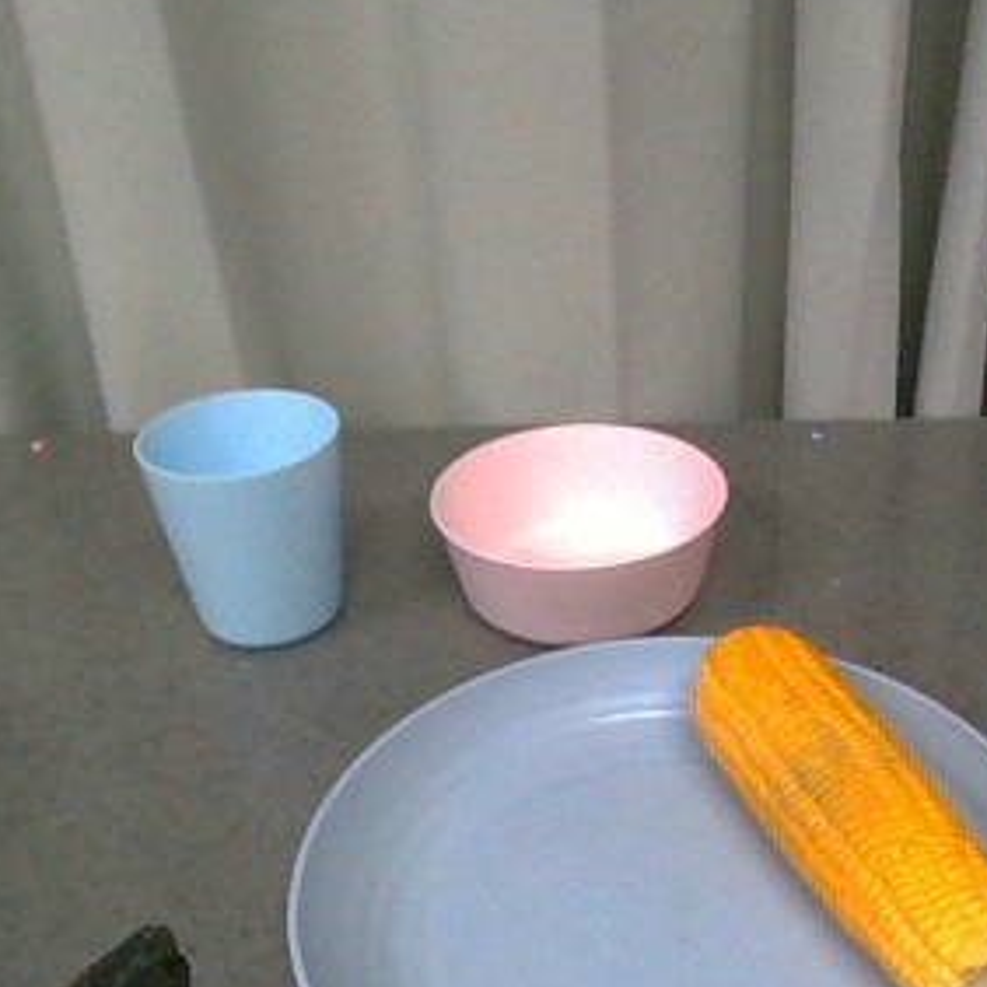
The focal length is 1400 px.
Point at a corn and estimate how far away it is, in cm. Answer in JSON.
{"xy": [862, 817], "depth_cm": 39.7}
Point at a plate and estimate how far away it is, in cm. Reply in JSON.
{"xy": [544, 964], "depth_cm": 40.6}
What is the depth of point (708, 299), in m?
0.71
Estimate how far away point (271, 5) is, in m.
0.63
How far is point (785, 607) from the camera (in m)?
0.57
